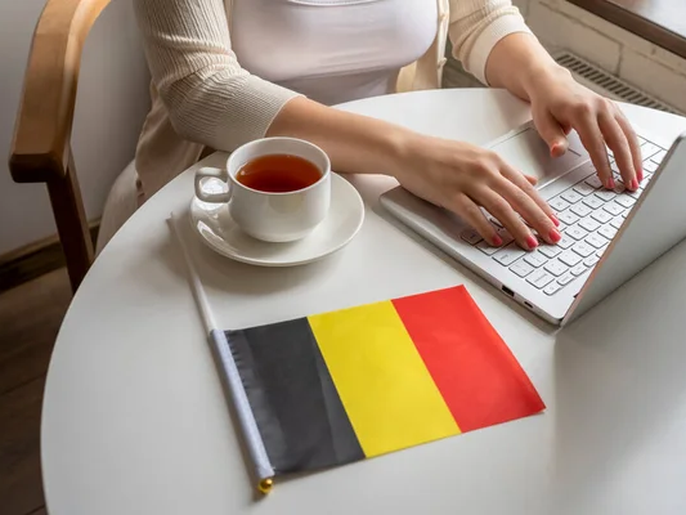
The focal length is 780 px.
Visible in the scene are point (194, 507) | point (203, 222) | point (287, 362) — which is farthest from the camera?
point (203, 222)

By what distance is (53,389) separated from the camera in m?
0.65

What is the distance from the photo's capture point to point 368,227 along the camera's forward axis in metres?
0.83

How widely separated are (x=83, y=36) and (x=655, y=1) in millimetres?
1025

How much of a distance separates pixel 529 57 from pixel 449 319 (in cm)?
49

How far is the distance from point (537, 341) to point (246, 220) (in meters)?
0.30

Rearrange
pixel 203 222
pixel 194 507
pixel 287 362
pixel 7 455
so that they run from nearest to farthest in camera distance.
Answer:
1. pixel 194 507
2. pixel 287 362
3. pixel 203 222
4. pixel 7 455

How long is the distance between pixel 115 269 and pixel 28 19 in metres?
0.92

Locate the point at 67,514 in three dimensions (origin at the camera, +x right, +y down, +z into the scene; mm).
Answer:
(-201, 187, 565)

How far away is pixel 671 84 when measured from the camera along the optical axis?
1.45 meters

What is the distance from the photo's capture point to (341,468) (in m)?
0.60

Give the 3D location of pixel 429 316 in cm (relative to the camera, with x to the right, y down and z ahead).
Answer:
(8, 5, 73)

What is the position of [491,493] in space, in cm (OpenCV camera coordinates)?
(11, 18, 59)

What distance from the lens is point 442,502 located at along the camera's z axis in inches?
22.8

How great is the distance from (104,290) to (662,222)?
0.52 meters

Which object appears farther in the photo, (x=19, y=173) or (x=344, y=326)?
(x=19, y=173)

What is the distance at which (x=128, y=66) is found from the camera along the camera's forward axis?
1.66 m

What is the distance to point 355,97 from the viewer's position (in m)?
1.18

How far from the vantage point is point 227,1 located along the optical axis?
1.00m

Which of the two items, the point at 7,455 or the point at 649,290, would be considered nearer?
the point at 649,290

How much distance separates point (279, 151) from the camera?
808 mm

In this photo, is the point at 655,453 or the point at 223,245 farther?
the point at 223,245

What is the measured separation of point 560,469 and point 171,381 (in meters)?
0.32
